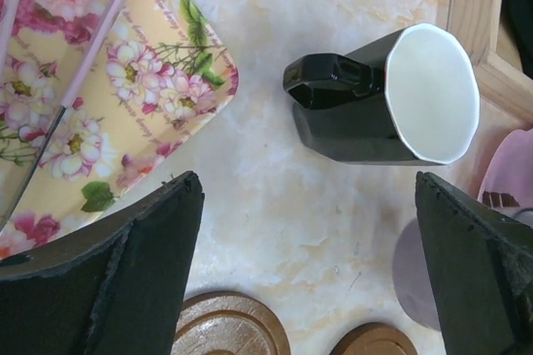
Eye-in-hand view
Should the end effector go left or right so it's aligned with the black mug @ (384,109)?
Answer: right
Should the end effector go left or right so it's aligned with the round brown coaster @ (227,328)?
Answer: left
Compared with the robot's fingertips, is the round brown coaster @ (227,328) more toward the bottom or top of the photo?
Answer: bottom
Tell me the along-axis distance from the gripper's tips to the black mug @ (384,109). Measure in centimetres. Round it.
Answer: 7 centimetres
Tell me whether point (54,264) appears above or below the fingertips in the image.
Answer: below
